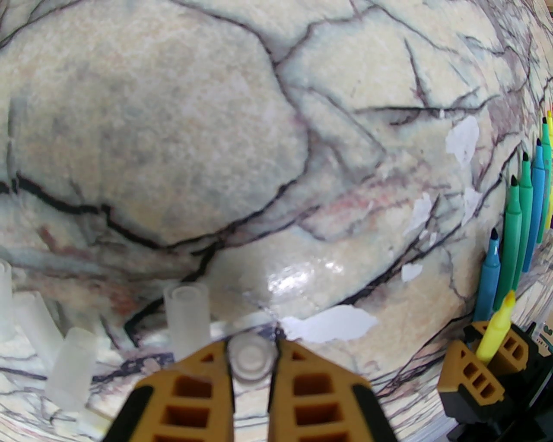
What's the z-distance of pixel 213,94 from the camera (cm)? No need to be exact. Spell it out.
eight centimetres
which one is more distant pixel 313,294 or pixel 15,218
pixel 313,294
Give me the range from the camera to pixel 323,156. I need it in cm. No need to be exact. Spell it out.
ten centimetres
Range to pixel 341,66 (cm)? No need to be exact. Spell it out.
nine centimetres
In this picture, how far from the camera is pixel 203,167 (cm)? No need to be exact. Spell it out.
nine centimetres
